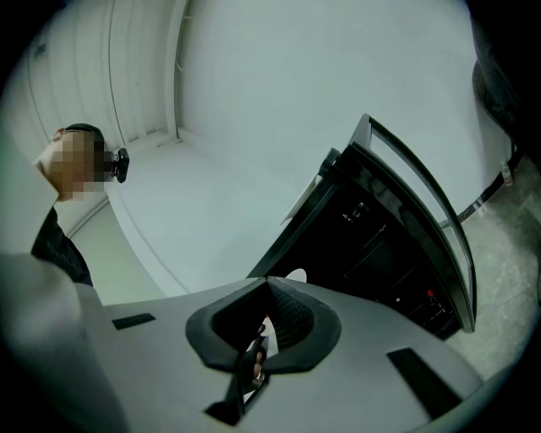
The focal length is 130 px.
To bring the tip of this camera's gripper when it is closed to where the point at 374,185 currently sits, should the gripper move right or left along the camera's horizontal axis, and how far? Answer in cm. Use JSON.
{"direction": "right", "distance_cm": 15.2}

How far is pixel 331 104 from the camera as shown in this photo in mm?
505

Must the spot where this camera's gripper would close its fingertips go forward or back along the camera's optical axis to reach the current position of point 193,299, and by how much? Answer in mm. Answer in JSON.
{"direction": "back", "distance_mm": 45}

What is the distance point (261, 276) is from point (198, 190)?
91.4 centimetres

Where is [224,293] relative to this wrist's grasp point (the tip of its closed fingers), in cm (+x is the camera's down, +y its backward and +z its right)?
(-0.1, 3.3, -2.4)

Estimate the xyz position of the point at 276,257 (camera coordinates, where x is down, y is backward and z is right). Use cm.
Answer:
(9.9, -29.3, 1.2)

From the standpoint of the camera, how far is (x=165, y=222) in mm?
719

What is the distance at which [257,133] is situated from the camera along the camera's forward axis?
822 mm

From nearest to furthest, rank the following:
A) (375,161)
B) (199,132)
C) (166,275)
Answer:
(375,161), (166,275), (199,132)

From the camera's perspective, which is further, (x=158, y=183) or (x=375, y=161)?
(x=158, y=183)

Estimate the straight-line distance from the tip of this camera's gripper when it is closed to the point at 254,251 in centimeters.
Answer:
73.2

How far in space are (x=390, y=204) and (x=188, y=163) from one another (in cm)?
144.9

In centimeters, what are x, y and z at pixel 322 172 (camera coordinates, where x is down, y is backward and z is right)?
(-7.4, -20.4, 8.7)

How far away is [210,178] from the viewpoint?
1.04 m

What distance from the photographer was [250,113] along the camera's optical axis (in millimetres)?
753

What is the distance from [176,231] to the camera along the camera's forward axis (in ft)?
2.35

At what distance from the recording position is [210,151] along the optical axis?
1133mm

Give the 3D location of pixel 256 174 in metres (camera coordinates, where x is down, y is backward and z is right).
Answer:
(-0.341, -1.033, -0.126)

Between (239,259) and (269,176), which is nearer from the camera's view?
(239,259)

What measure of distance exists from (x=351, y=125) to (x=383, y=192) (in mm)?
630

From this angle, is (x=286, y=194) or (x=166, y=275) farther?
(x=286, y=194)

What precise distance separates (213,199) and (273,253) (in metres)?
0.82

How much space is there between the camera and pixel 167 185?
2.887 feet

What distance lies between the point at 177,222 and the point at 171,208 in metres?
0.14

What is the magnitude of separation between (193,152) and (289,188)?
44.37 inches

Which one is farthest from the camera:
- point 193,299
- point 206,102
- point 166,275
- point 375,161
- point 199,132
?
point 199,132

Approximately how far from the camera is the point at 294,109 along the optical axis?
61.7 cm
